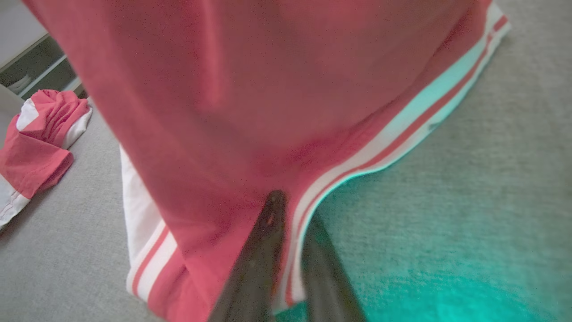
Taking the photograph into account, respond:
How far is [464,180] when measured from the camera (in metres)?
0.07

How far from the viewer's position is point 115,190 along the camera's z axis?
0.16 m

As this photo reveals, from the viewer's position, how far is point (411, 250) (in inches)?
2.83

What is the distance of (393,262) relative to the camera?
72 mm

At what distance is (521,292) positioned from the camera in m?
0.06

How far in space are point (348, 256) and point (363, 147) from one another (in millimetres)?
46

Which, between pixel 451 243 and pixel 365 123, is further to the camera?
pixel 365 123

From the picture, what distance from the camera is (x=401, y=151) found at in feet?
0.29

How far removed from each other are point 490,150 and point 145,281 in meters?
0.15

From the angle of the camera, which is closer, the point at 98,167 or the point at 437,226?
the point at 437,226

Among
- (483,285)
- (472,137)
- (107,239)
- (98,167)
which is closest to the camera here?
(483,285)

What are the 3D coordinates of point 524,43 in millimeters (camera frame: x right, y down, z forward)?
(109, -62, 93)

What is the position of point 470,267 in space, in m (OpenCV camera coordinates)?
(0.055, 0.026, 0.064)

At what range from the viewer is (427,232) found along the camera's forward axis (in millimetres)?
72

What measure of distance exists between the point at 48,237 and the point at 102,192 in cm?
6.6

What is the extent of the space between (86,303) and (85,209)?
7.7cm

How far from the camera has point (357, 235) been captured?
0.08m

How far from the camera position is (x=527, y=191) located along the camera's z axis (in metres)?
0.07

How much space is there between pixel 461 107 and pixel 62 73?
2443mm

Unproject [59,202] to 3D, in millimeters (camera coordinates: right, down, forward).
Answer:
(-202, 21, 188)

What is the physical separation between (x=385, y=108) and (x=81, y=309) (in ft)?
0.64

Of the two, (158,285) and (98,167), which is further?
(98,167)

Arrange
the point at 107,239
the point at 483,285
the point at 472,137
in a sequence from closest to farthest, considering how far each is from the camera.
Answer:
1. the point at 483,285
2. the point at 472,137
3. the point at 107,239
